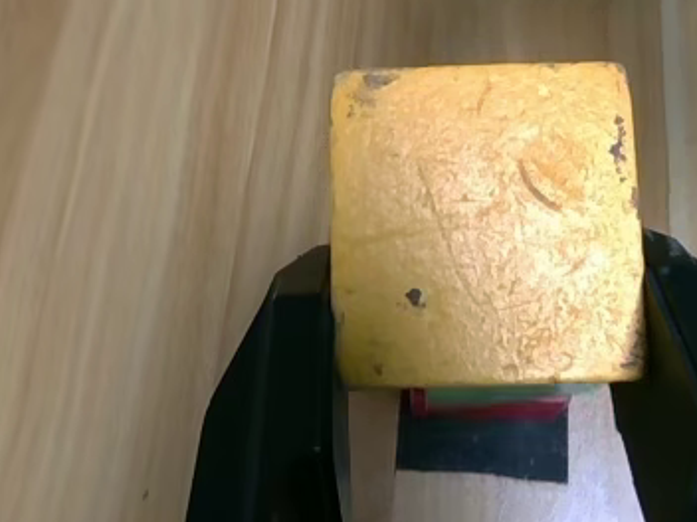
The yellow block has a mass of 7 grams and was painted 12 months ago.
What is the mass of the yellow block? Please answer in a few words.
7 grams

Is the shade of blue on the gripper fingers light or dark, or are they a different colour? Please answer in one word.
Black

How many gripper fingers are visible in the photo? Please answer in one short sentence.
Two gripper fingers are visible.

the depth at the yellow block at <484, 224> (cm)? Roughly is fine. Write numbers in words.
Ten centimetres

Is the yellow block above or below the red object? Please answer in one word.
Above

